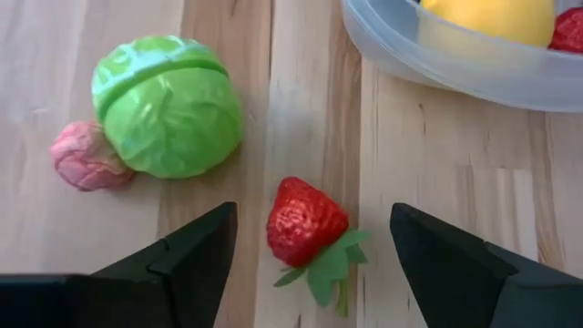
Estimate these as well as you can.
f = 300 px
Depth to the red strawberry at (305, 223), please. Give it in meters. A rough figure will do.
0.10 m.
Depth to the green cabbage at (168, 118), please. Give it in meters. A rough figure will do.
0.09 m.
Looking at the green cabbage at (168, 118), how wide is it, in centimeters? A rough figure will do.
4 cm.
